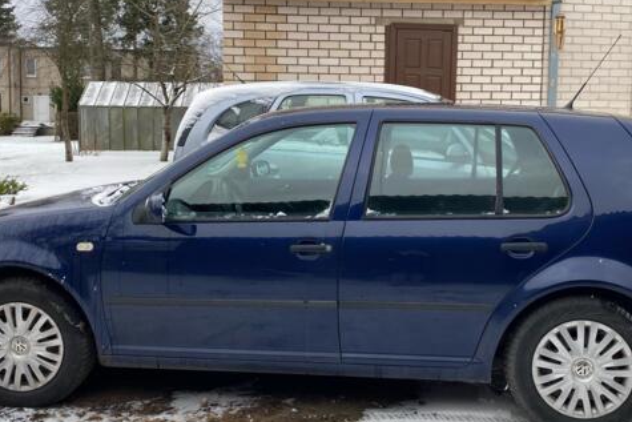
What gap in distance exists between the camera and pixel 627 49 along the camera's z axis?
10228mm

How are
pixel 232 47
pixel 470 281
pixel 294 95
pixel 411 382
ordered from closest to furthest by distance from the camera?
pixel 470 281, pixel 411 382, pixel 294 95, pixel 232 47

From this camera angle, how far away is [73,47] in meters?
22.7

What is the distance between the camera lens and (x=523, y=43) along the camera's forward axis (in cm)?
1012

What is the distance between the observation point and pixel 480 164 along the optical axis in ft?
11.8

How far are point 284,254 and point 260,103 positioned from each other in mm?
4002

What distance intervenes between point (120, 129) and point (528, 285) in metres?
25.8

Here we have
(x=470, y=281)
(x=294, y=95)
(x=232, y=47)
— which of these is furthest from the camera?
(x=232, y=47)

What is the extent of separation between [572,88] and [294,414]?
25.9 feet

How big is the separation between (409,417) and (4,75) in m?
54.4

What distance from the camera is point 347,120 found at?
3.75m

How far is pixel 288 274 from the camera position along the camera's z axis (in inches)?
141

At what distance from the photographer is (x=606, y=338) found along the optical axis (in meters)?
3.48

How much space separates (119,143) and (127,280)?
2497cm

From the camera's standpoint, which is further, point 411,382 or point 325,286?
point 411,382

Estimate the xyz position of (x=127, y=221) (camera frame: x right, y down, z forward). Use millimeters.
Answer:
(-953, 52, 3721)

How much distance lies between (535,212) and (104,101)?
2621cm

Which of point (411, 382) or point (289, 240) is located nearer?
point (289, 240)

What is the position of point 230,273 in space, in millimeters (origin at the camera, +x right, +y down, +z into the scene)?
(-419, 307, 3631)

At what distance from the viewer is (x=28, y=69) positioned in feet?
170

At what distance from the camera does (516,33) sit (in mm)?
10090

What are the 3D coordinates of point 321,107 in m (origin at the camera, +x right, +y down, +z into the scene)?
(0.03, -0.56, 3.93)

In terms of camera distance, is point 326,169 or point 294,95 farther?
point 294,95
